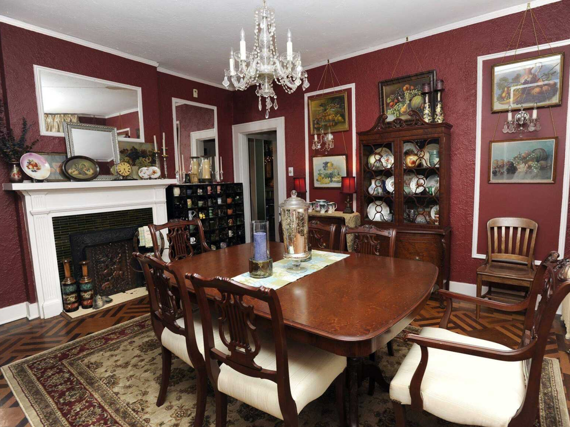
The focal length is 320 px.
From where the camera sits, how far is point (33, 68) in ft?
10.5

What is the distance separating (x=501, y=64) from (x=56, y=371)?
4616 millimetres

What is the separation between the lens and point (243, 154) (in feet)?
18.2

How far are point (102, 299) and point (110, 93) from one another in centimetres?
238

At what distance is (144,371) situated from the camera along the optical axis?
7.54 feet

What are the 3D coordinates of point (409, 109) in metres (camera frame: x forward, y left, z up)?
(3.64, -1.42, 1.19)

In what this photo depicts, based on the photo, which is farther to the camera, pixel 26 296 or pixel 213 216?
pixel 213 216

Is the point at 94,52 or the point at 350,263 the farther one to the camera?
the point at 94,52

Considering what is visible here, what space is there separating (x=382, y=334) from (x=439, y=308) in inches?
91.8

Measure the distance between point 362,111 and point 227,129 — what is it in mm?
2397

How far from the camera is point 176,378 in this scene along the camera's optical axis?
221 cm

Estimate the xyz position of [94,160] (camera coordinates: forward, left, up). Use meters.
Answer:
(3.57, 2.11, 0.59)

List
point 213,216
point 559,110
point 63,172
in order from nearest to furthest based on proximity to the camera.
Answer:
point 559,110 < point 63,172 < point 213,216

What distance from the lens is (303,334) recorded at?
130 cm

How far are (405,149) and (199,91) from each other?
3241 mm

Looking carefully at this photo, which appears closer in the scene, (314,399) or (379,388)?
(314,399)

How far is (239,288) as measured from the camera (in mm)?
1212

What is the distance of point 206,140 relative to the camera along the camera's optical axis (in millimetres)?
5171

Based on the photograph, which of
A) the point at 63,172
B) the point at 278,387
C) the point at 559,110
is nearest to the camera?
the point at 278,387

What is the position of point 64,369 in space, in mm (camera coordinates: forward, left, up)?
(2340, 1604, -1136)

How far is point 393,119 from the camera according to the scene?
3.60 metres

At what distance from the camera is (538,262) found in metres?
3.05

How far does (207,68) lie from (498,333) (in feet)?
14.9
